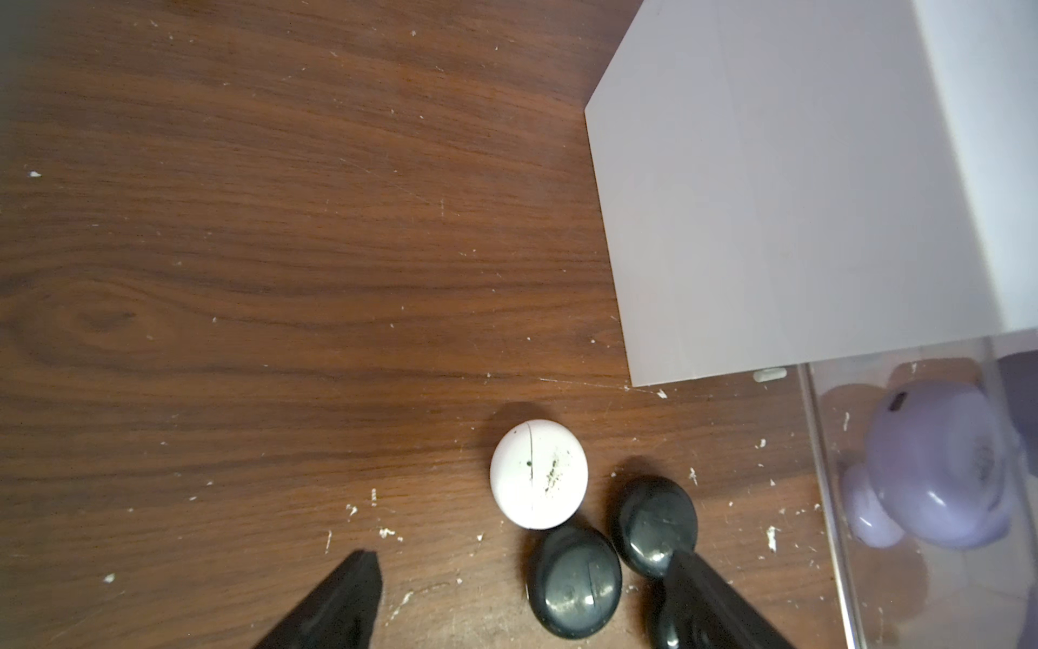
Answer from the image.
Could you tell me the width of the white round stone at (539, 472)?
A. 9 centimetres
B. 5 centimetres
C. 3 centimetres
B
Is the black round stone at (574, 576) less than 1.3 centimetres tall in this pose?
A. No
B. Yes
A
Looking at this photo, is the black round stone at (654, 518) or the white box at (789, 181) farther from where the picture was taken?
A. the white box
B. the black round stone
B
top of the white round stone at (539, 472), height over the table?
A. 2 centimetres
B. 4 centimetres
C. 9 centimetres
A
